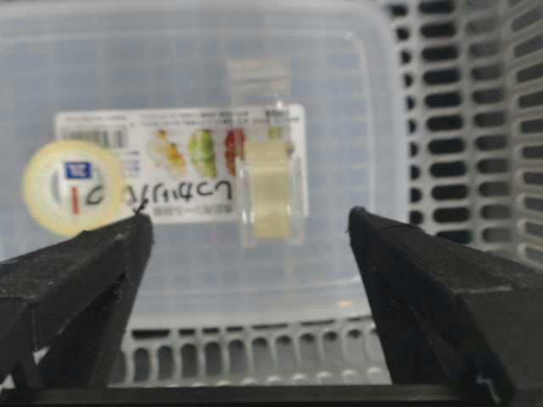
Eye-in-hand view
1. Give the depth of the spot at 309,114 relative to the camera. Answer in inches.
approx. 10 in
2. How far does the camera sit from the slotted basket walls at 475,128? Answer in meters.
approx. 0.34 m
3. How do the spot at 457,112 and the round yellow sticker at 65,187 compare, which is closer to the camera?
the round yellow sticker at 65,187
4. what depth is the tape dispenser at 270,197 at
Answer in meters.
approx. 0.22 m
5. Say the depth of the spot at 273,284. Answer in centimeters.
approx. 26 cm
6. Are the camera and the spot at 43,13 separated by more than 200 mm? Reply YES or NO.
YES
